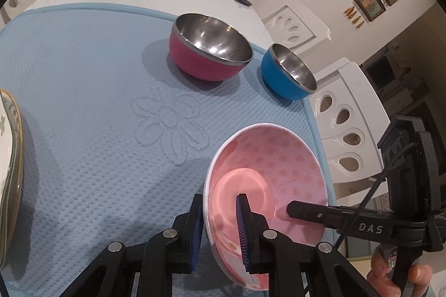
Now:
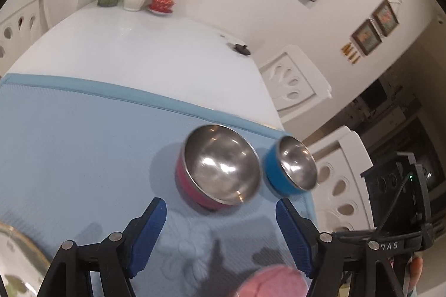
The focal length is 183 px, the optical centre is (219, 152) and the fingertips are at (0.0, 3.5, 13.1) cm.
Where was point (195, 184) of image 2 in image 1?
[186, 40]
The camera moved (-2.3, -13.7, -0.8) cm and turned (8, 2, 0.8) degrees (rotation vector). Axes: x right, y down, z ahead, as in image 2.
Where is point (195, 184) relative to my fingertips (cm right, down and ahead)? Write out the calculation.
Same point in image 1: (186, 40)
Lens distortion: too large to triangulate
Estimated depth ≈ 19.5 cm
Right of the camera = (x - centre x) · depth / focal length = (195 - 219) · 19.5 / 183 = -2.6 cm
Down from the camera = (y - centre y) · depth / focal length = (184 - 152) · 19.5 / 183 = 3.4 cm
From the fingertips = (right, down, depth) - fingertips = (-2.6, 3.4, 19.5) - (0.0, 3.5, 13.1) = (-2.6, -0.1, 6.4) cm
Between the fingers? no
